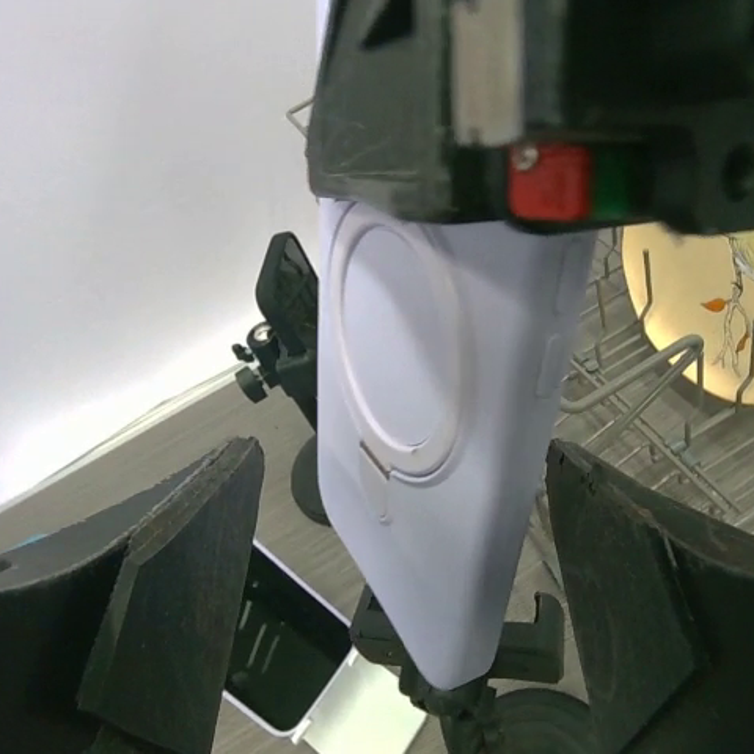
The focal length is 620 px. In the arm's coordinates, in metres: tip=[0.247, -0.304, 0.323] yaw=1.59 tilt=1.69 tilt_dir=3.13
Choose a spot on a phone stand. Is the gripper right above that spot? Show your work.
Phone stand: at (520, 666)
Where the gripper would land: (403, 456)
Error right in the image ≈ 0.008 m
Error up in the image ≈ -0.011 m
Image right, in the arm's axes = (cos(yaw), sin(yaw)) = (cos(1.59), sin(1.59)) = (-0.019, 1.000)
Image up, in the arm's axes = (-sin(yaw), cos(yaw)) = (-1.000, -0.019)
Move = error right × image right + error up × image up = 0.008 × (-0.019, 1.000) + (-0.011) × (-1.000, -0.019) = (0.011, 0.008) m
Goal = tip + move = (0.247, -0.304) + (0.011, 0.008) = (0.258, -0.296) m
Distance to move = √(0.011² + 0.008²) = 0.014 m
Lined up (within 0.02 m)? 0.014 < 0.02, so yes
